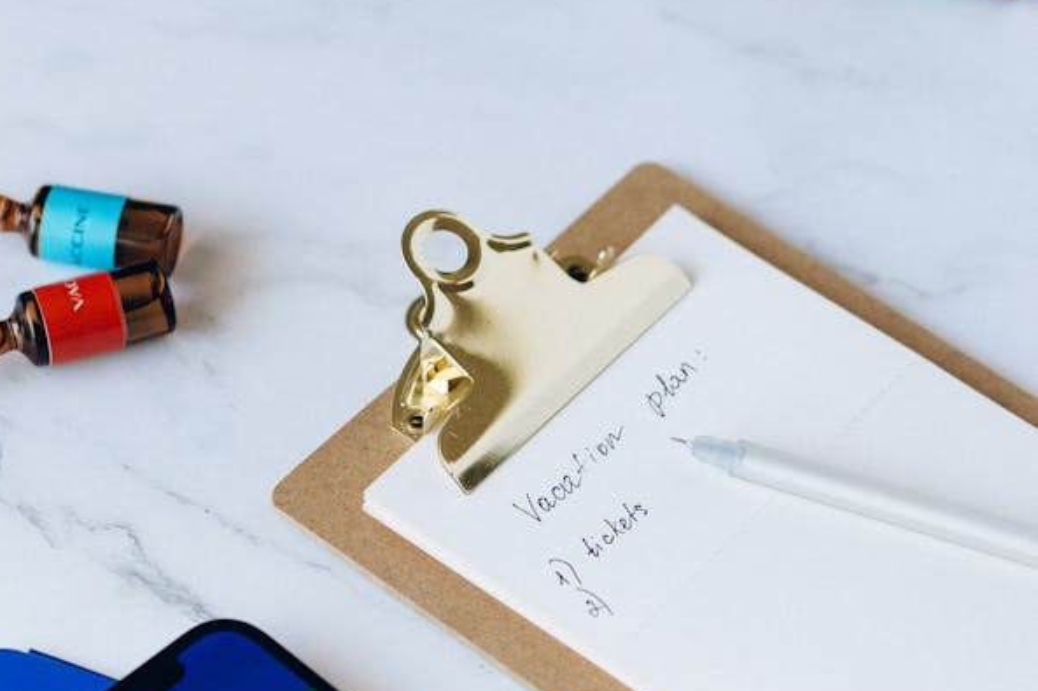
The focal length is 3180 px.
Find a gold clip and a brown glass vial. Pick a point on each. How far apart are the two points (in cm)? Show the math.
Gold clip: pixel (513, 336), depth ≈ 66.9 cm
Brown glass vial: pixel (65, 321), depth ≈ 68.1 cm
Offset in the image plane ≈ 9.6 cm
Depth offset = 68.1 - 66.9 = 1.2 cm
Straight-line distance = √(offset in the image plane² + depth offset²) = √(9.6² + 1.2²) = 9.7 cm
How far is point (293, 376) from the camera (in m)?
0.690
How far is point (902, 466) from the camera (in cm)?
65.4
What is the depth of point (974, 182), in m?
0.720
